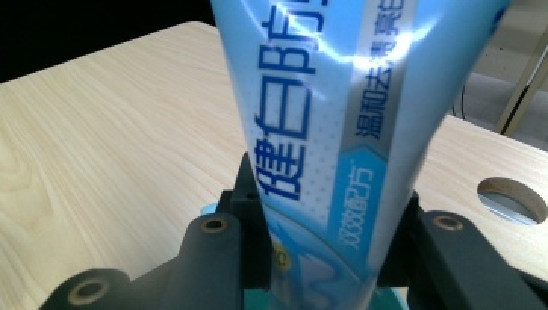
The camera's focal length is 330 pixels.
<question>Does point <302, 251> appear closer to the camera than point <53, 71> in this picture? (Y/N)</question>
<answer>Y</answer>
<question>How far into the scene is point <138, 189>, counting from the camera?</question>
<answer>287 millimetres</answer>
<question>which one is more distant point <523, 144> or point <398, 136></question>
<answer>point <523, 144></answer>
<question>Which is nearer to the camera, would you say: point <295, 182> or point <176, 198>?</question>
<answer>point <295, 182></answer>
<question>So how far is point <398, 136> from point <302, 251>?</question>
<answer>30 millimetres</answer>
